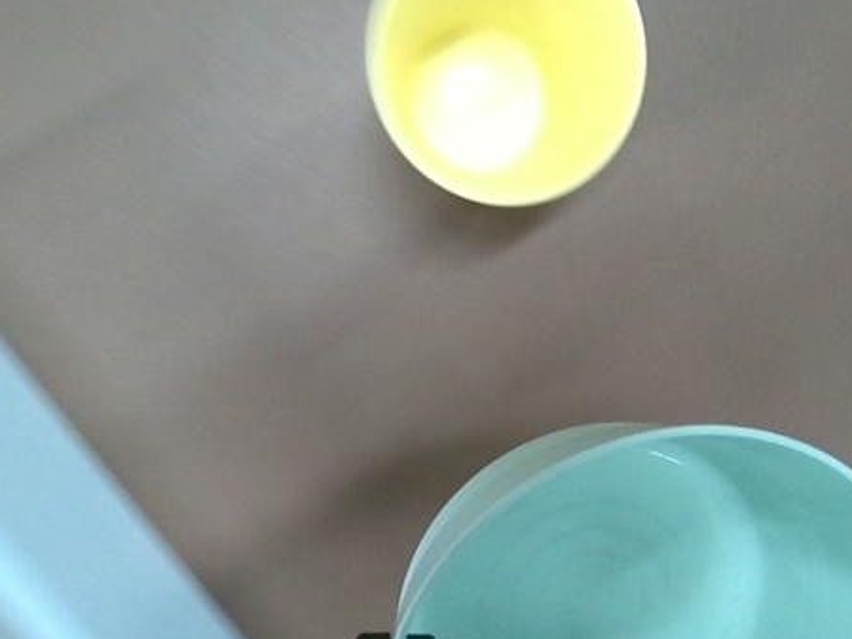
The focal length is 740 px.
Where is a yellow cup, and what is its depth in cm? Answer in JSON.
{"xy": [503, 38], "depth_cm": 27.0}
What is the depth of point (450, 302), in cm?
30.0
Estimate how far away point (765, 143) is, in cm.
29.2
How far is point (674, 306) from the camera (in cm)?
30.7
